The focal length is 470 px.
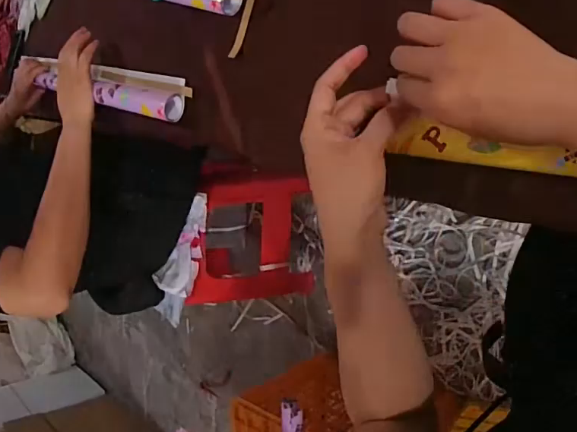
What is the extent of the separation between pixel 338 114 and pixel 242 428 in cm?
99.5

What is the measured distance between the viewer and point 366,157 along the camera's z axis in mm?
301

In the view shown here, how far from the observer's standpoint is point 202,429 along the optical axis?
188.0 cm

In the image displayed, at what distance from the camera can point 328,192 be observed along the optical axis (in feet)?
1.03

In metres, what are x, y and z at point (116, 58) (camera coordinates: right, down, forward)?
(-0.277, -0.219, 0.651)

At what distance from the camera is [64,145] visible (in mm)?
608

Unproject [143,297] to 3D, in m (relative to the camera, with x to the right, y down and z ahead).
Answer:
(-0.390, 0.213, 1.173)

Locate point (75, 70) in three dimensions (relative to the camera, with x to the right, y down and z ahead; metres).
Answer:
(-0.325, -0.189, 0.608)

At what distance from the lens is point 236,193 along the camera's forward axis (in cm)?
113.2

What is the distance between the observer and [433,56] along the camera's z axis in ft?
0.80

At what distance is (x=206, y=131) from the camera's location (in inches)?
19.91

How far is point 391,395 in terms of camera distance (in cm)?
36.0

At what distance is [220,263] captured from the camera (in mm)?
1677
